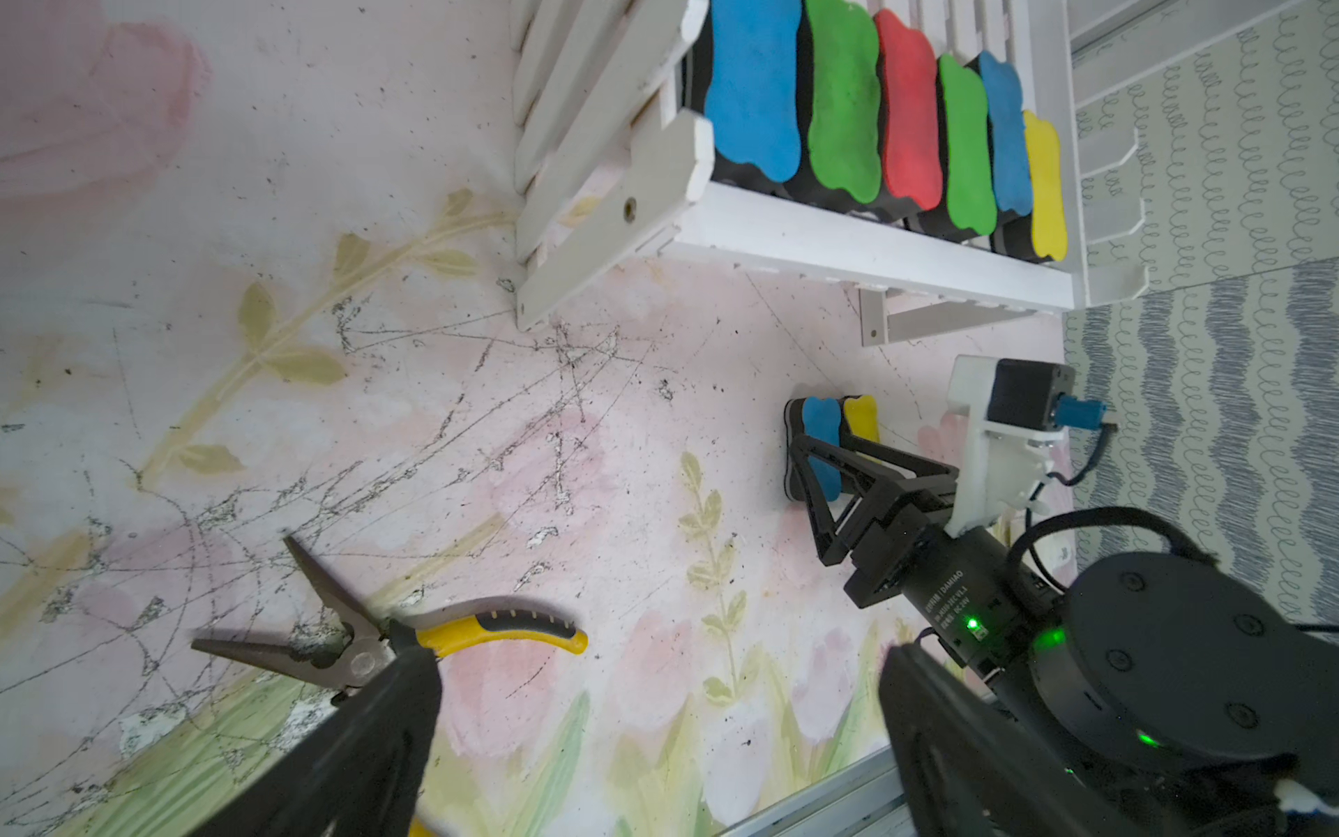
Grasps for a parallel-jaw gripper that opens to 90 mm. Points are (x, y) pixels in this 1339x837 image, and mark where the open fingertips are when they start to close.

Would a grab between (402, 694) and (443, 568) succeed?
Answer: Yes

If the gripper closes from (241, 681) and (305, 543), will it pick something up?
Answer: No

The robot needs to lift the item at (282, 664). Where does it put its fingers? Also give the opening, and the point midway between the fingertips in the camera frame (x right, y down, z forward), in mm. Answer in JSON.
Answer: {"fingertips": [[407, 670], [443, 588]], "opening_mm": 36, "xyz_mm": [-112, 99, 224]}

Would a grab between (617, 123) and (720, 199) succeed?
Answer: Yes

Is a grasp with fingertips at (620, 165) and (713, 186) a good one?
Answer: Yes

